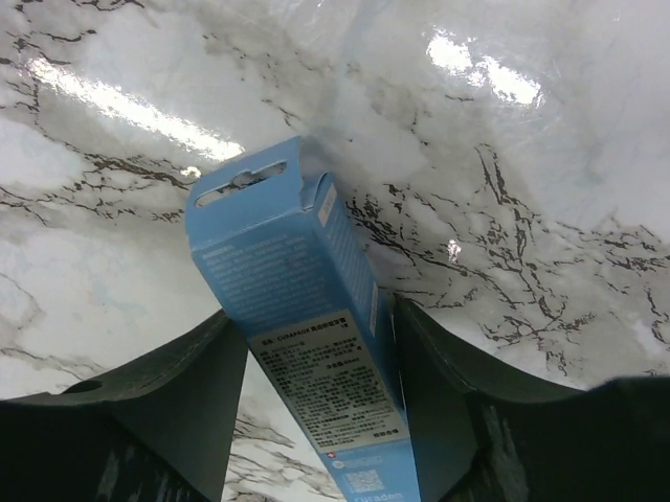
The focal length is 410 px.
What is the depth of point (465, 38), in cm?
11.1
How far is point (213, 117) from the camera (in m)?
0.126
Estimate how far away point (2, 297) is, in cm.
16.6
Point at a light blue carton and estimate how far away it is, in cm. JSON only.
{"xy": [275, 250], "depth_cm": 10.6}
